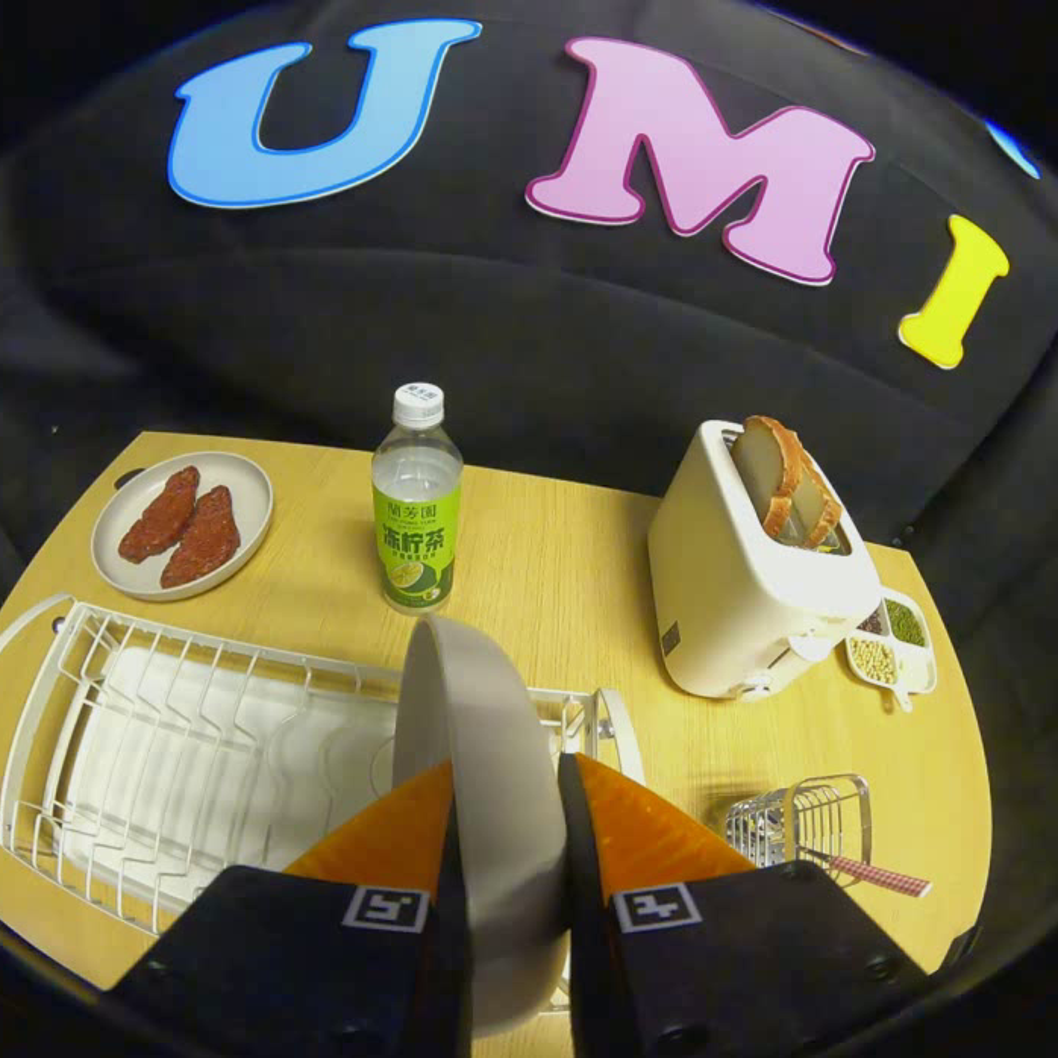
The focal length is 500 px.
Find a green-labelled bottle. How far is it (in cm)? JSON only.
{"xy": [417, 500], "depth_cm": 31.1}
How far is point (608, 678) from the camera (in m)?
0.407
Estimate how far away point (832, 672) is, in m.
0.438
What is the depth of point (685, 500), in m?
0.407
